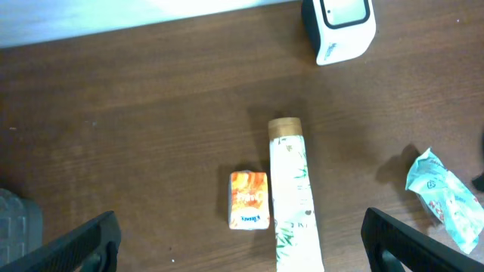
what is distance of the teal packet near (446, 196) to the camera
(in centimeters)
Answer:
31 cm, roughly.
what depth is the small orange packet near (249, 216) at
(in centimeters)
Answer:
33 cm from the camera.
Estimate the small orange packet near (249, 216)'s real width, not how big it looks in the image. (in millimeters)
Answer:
Roughly 53 mm.
